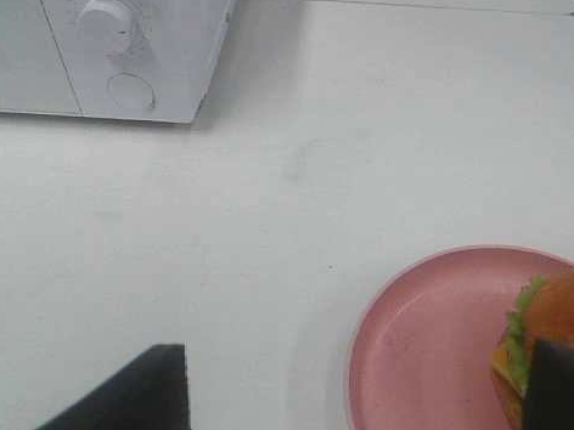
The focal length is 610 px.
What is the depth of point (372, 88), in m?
0.58
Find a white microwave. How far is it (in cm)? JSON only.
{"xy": [101, 40], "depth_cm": 43.6}
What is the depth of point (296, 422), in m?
0.36
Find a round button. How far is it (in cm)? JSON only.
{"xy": [130, 90], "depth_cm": 48.8}
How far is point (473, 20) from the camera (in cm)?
67.6
